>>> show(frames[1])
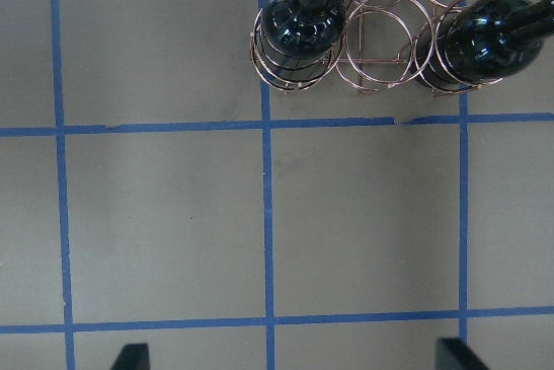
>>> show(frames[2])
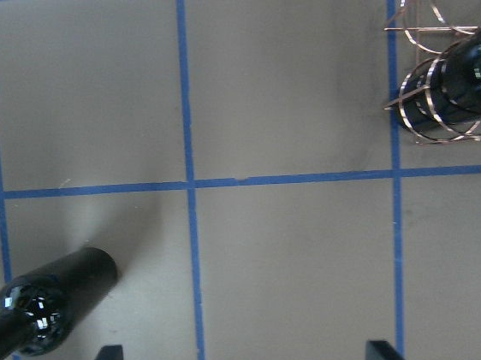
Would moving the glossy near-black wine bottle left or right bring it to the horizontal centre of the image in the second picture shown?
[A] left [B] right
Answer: [B]
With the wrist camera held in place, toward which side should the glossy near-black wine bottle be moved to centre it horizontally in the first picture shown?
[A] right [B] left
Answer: [B]
